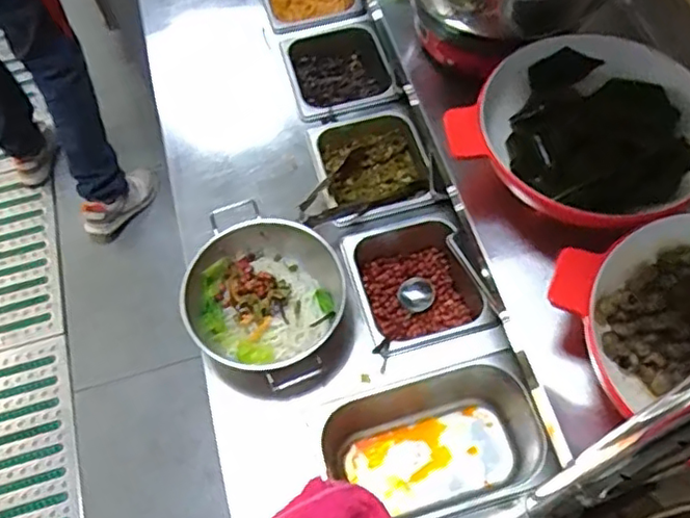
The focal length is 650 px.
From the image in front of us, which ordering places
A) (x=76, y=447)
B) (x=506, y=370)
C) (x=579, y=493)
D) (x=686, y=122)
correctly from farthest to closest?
(x=76, y=447)
(x=506, y=370)
(x=686, y=122)
(x=579, y=493)

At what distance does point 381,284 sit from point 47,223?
1245 mm

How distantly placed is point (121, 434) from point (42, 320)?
0.378 meters

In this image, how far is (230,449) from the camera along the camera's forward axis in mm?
697

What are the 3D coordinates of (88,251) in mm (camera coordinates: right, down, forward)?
(-665, -20, 1694)

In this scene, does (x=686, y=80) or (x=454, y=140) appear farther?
(x=686, y=80)

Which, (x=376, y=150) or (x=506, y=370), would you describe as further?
(x=376, y=150)

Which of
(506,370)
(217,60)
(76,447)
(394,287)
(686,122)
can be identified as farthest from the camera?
(76,447)

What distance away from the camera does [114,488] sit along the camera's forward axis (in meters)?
1.446

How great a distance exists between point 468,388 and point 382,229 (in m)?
0.232

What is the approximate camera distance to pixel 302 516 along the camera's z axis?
2.100ft

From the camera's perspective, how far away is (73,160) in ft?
5.364

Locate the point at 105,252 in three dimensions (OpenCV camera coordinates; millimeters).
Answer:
(-619, -18, 1688)

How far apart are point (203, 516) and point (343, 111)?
0.992 meters

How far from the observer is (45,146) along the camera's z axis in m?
1.795

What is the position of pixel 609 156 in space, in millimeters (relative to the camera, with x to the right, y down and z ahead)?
(236, -91, 578)

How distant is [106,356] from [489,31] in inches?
48.90

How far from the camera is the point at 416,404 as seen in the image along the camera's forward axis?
776 mm

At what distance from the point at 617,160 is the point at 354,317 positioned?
1.143ft

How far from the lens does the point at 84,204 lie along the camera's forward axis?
5.309 ft

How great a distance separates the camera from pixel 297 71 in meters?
1.022

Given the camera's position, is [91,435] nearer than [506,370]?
No

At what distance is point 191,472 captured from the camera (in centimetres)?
146.4
